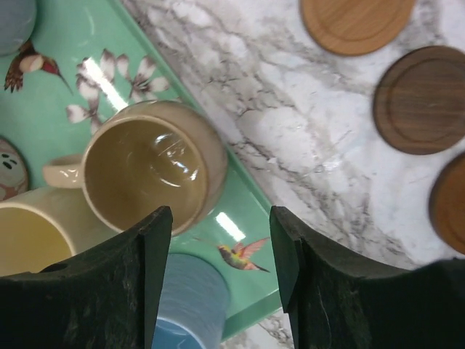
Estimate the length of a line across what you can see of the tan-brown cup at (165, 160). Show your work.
Actual span ≈ 9.9 cm
Edges: (95, 212), (212, 127)
Span in pixels = √((212 - 95)² + (212 - 127)²) = 145 px
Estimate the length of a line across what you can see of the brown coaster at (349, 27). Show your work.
Actual span ≈ 7.7 cm
Edges: (306, 27), (402, 27)
Span in pixels = 402 - 306 = 96 px
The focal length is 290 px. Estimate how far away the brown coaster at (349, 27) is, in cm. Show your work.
Distance = focal length × actual span / span in pixels = 290 × 7.7 / 96 = 23.3 cm
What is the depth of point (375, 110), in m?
0.246
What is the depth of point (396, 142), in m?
0.250
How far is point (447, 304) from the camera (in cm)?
3.4
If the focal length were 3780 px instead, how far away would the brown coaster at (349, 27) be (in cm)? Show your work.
Distance = focal length × actual span / span in pixels = 3780 × 7.7 / 96 = 303.2 cm
